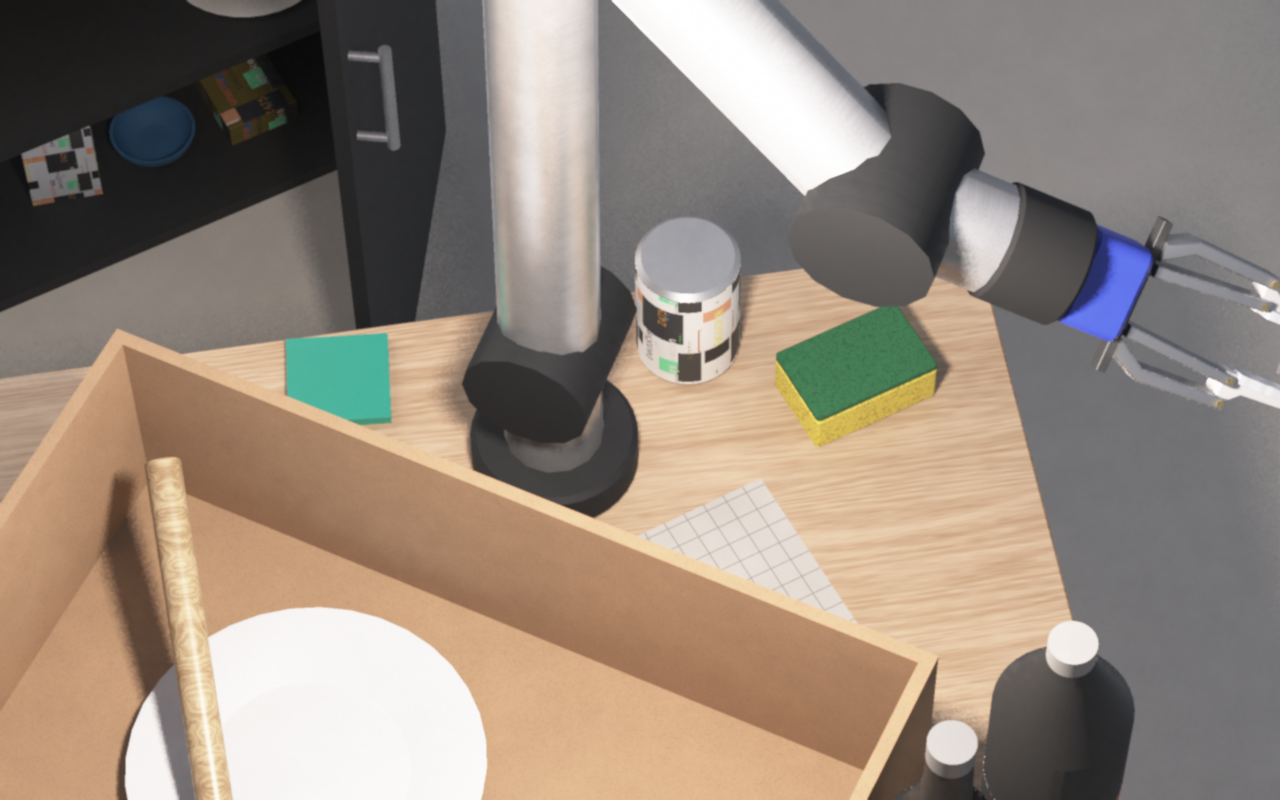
How far away from the viewer does the sponge near (855, 374) sit? -> About 9.4 feet.
How far back from the lens is the bottle near (1059, 723)? -> About 8.0 feet.
farther from camera: the can near (687, 300) or the spot at (1125, 301)? -> The can near (687, 300).
